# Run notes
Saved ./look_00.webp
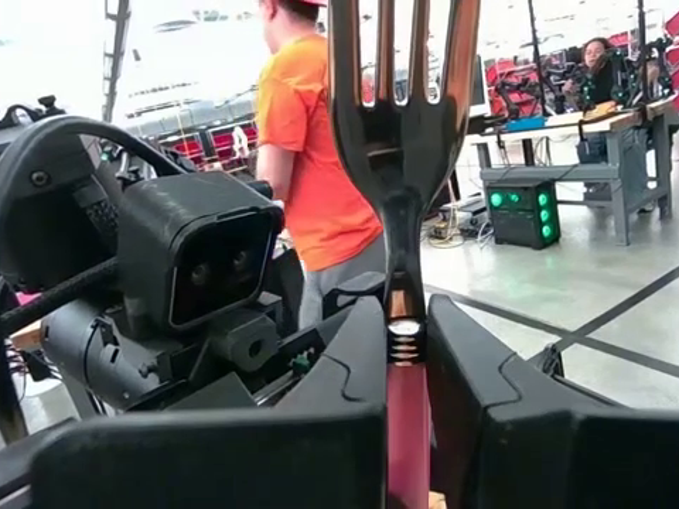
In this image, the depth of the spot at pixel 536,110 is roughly 3.39 metres.
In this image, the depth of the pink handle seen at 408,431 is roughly 0.10 metres.
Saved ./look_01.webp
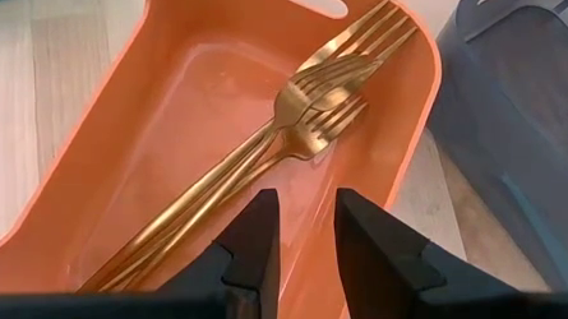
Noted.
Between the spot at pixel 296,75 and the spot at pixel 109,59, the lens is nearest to the spot at pixel 296,75.
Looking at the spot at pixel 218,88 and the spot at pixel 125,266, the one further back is the spot at pixel 218,88.
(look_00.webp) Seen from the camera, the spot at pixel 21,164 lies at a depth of 0.17 metres.
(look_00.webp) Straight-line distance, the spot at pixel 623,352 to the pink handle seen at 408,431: 2.26 metres.
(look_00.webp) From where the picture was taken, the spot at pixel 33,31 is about 4.05 metres away.
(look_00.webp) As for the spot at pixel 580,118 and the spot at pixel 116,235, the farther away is the spot at pixel 580,118.
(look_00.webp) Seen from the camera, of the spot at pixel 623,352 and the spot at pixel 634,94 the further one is the spot at pixel 634,94.
